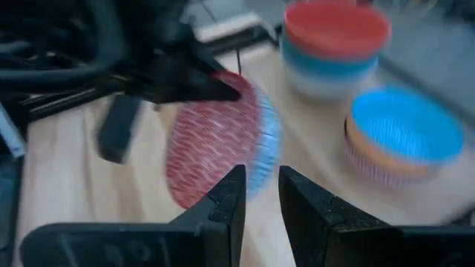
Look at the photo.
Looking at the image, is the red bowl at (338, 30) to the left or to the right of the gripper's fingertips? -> right
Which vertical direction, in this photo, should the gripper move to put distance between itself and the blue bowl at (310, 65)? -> down
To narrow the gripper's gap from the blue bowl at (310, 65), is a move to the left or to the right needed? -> right
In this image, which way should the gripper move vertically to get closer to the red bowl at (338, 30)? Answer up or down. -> up
